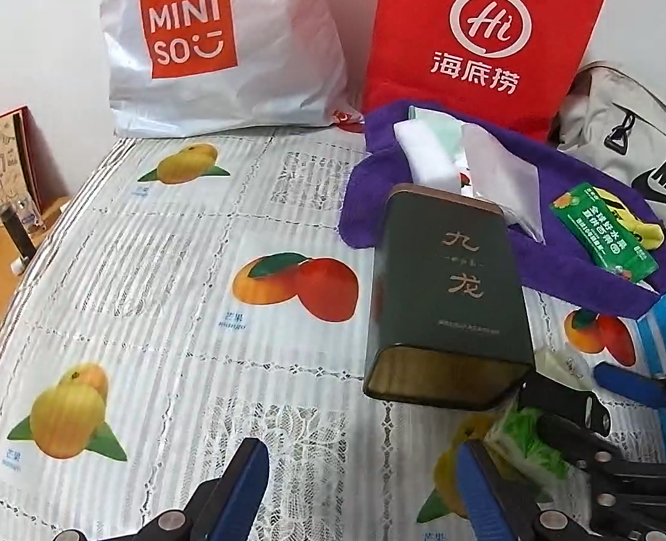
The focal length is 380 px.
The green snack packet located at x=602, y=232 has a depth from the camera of 29.8 centimetres.
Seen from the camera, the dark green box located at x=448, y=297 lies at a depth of 17.5 centimetres.
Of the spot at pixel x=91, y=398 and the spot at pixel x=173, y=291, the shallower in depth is the spot at pixel x=91, y=398.
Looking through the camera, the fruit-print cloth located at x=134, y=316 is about 22.5 centimetres away.
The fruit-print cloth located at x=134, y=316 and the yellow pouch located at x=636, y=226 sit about 42.9 centimetres from each other.
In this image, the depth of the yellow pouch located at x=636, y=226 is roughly 27.9 centimetres.
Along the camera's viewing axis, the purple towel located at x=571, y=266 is 25.0 centimetres out.
